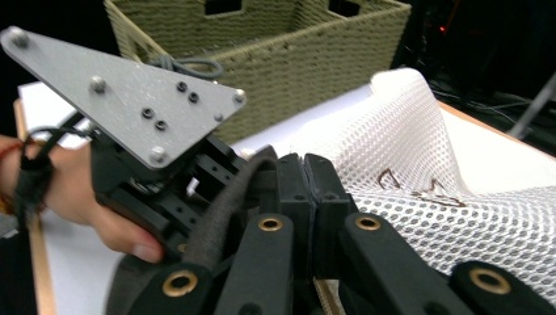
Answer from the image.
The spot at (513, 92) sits 154 centimeters from the camera.
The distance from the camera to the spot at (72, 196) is 18 centimeters.
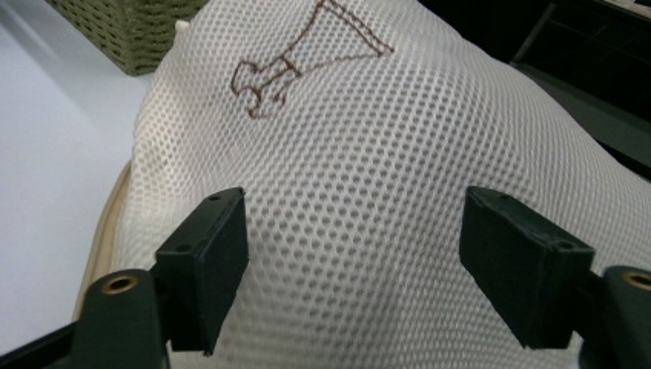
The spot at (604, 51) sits 146 centimeters from the camera.
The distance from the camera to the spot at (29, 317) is 18 centimeters.
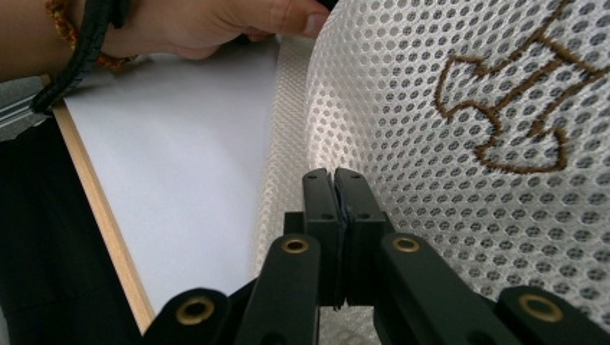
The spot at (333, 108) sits 15 centimeters from the camera.
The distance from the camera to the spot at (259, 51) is 25 centimeters.
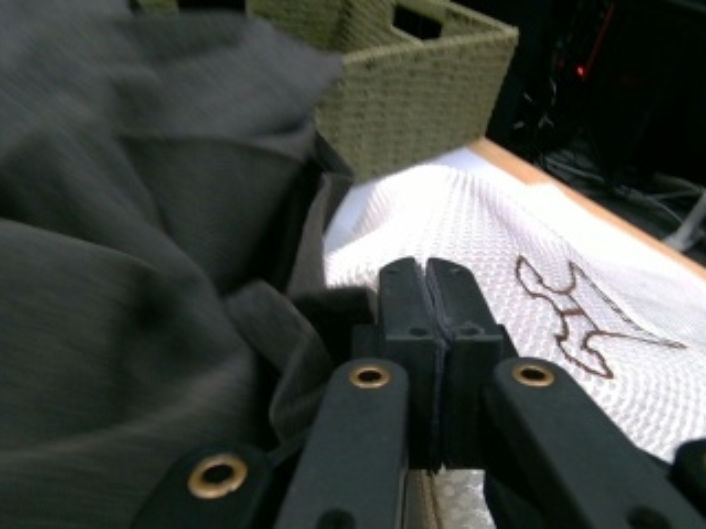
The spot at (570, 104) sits 176 centimeters from the camera.
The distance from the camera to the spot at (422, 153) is 46 centimeters.
